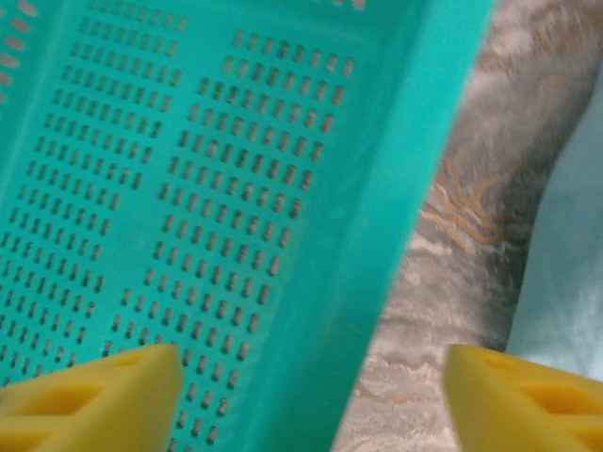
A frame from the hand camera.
whats the distance gripper tips -> the basket located at <219, 164>
In cm, please. Roughly 13.3 cm.
